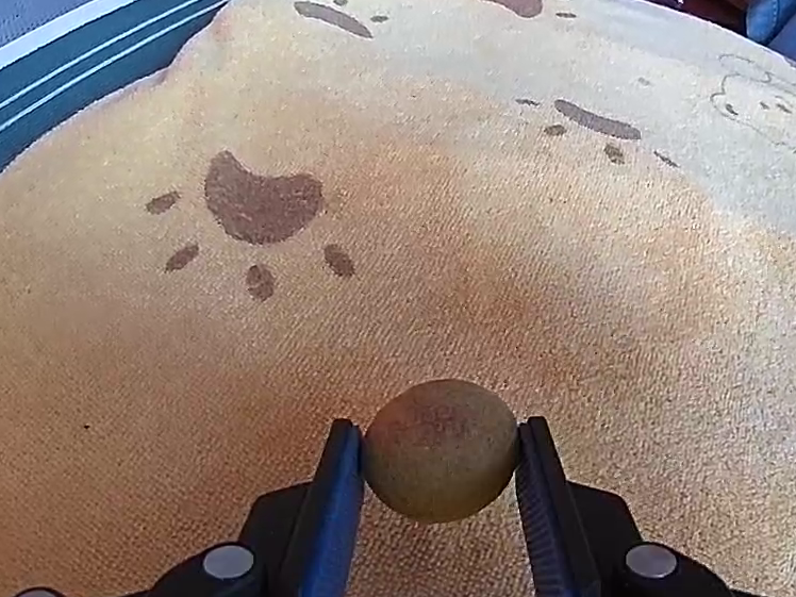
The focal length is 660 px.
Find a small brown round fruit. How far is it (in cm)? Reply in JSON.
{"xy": [442, 448], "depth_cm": 11.1}
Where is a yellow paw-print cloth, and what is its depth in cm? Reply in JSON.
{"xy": [445, 163], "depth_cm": 23.8}
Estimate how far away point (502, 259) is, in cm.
21.3
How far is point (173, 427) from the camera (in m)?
0.146
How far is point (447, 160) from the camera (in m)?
0.240
